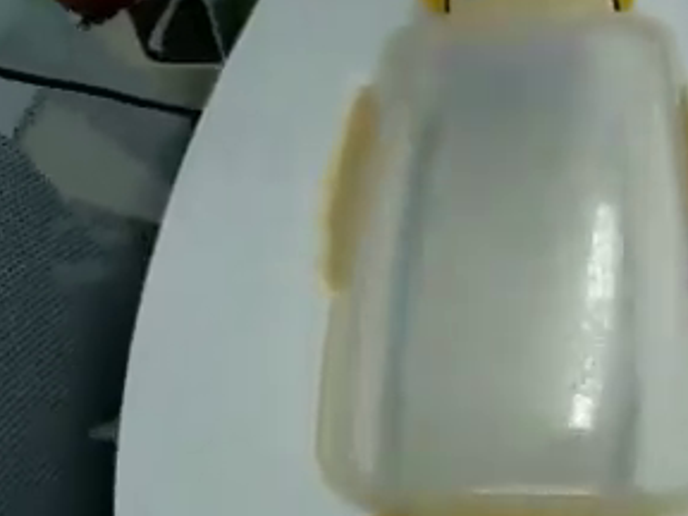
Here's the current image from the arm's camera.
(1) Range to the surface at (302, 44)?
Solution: Looks like 32.0 centimetres.
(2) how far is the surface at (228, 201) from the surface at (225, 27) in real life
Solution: Around 43.8 centimetres.
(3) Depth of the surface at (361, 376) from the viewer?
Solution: Around 21.0 centimetres.
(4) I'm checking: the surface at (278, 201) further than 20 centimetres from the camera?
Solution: Yes
